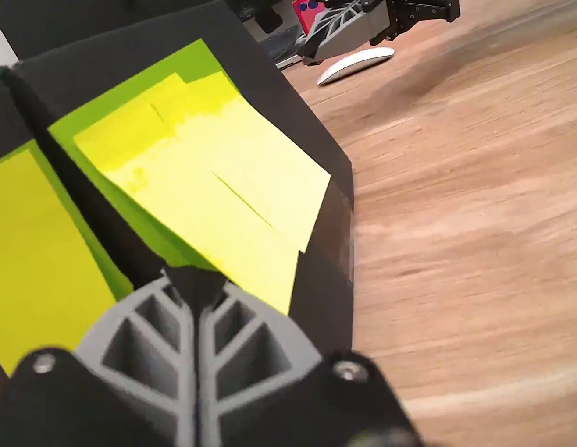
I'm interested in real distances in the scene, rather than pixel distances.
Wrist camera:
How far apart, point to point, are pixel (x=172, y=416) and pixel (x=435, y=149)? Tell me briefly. Straight-line distance, pixel (x=172, y=416) to pixel (x=435, y=149): 27.4 cm.
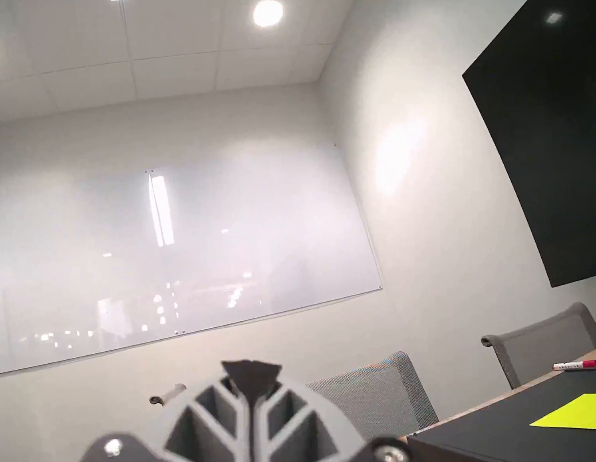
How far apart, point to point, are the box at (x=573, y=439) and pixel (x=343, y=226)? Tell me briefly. Straight-line distance, the box at (x=573, y=439) to pixel (x=343, y=226): 271.5 cm.
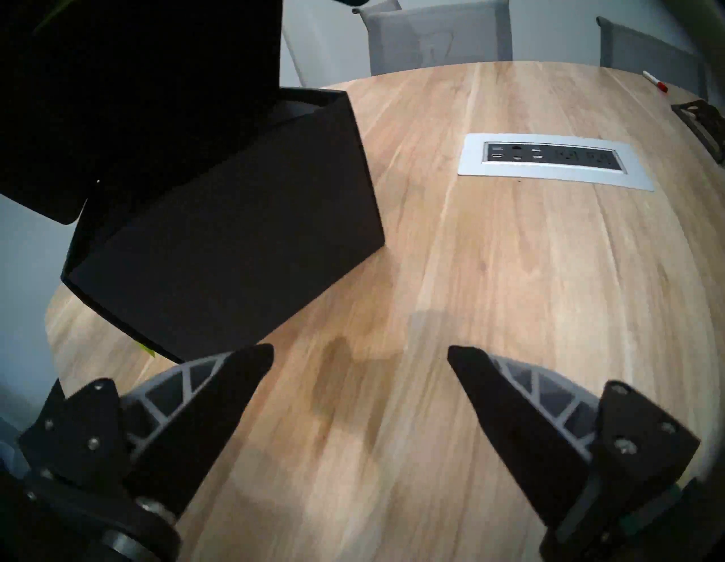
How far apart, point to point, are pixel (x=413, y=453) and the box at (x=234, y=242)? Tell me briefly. Straight-line distance, pixel (x=413, y=453) to the box at (x=234, y=242): 18.8 cm.
